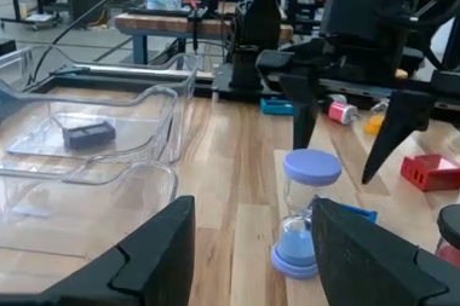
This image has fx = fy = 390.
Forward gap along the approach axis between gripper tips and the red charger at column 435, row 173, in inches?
12.3 in
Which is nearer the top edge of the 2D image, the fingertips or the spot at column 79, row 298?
the fingertips
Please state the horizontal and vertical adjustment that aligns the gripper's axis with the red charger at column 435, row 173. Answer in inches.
right 9.2 in / down 4.6 in
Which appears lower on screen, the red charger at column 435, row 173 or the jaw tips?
the jaw tips
